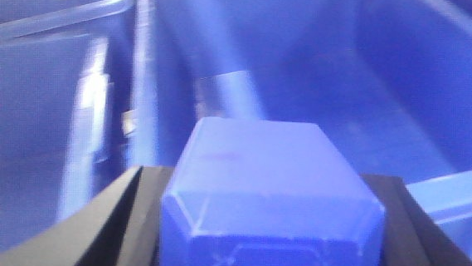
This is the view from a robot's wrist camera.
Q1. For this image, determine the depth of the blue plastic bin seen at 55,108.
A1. Roughly 54.1 cm.

